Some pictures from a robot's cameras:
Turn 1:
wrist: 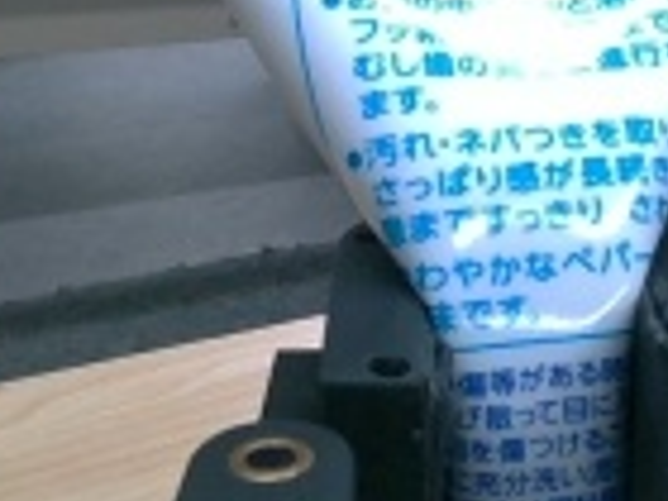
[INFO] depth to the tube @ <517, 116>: 92 mm
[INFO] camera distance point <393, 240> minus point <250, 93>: -2032 mm
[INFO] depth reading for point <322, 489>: 69 mm
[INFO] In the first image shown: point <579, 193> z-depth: 90 mm
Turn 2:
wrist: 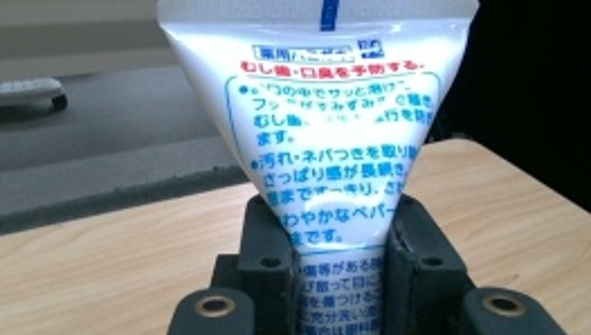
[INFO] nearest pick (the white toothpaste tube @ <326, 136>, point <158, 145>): The white toothpaste tube @ <326, 136>
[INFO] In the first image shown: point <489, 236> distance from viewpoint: 90 mm
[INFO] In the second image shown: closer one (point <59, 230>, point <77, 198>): Point <59, 230>
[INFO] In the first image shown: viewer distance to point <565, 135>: 91 mm
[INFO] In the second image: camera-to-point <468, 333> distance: 68 mm
